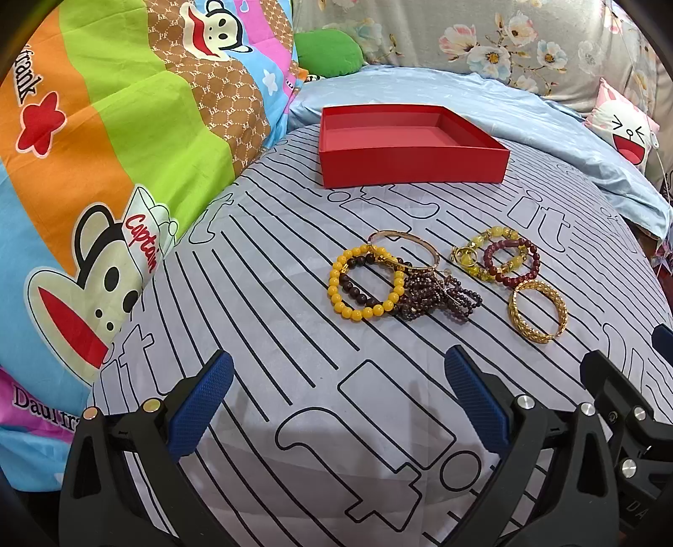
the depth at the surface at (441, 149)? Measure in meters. 0.254
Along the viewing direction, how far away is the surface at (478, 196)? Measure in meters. 0.265
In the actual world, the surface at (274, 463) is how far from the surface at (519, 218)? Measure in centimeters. 32.0
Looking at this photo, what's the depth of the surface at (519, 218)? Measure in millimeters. 235
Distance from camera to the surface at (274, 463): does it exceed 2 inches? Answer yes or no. yes
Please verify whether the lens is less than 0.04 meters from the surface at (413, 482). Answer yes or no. no
